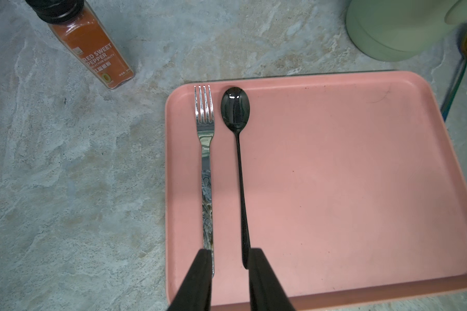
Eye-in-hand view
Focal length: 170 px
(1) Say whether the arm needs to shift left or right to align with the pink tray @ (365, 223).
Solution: right
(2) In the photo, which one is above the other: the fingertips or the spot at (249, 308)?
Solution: the fingertips
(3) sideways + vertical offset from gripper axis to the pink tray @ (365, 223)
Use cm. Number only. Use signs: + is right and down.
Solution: (16.8, 7.9)
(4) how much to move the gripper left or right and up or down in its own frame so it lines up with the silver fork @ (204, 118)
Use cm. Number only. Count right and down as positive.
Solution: (-3.5, -2.4)
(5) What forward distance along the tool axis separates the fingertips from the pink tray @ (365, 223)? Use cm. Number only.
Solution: 9.6
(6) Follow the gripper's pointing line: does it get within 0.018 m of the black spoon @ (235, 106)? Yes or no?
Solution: no
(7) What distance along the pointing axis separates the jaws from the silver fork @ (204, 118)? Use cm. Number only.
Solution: 17.2
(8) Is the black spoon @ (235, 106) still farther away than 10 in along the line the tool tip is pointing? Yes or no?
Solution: no
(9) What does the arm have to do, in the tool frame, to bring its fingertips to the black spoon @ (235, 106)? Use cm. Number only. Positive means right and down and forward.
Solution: (0.7, -4.0, 16.9)
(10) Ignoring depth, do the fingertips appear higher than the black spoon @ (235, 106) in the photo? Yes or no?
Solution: no
